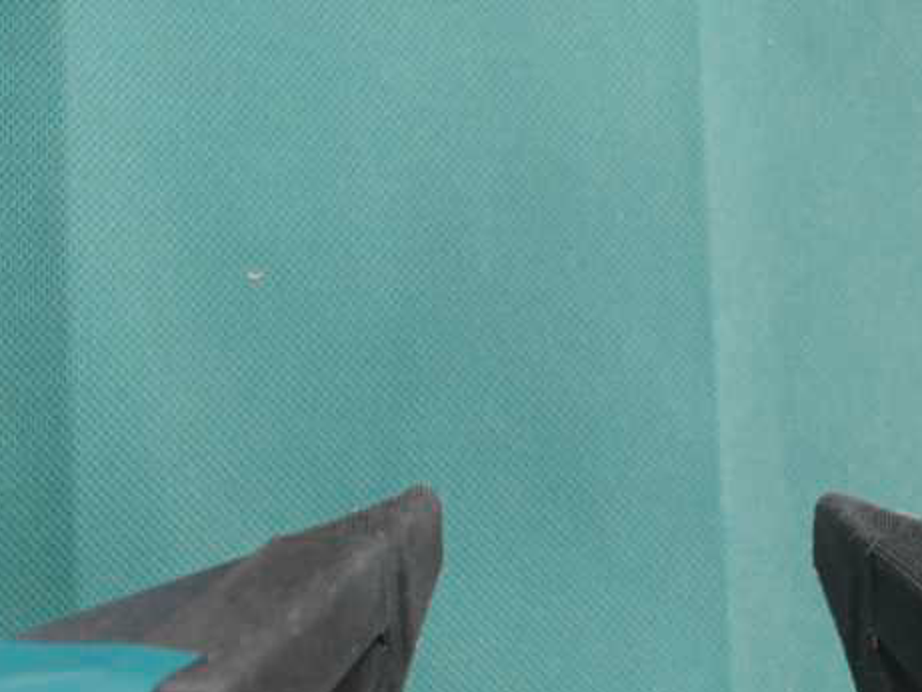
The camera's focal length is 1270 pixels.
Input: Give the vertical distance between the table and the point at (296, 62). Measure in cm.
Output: 0.0 cm
